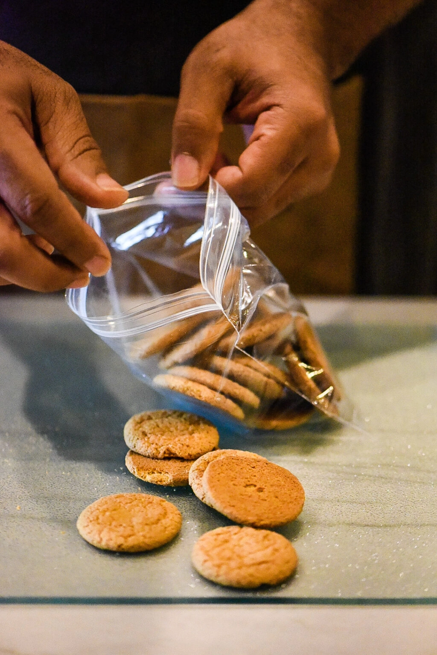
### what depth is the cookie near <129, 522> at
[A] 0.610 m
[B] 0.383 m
B

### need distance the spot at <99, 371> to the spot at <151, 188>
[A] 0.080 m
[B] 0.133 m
B

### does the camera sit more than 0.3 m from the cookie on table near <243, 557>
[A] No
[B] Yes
B

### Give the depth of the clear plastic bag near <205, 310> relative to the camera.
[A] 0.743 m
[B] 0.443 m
B

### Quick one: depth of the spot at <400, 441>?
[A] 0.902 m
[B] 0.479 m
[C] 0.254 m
B

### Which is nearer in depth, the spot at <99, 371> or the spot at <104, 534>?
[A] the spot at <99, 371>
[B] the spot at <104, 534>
B

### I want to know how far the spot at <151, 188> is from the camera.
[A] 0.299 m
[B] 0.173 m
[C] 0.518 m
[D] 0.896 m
C

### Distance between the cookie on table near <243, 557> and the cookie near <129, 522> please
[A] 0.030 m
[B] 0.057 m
B

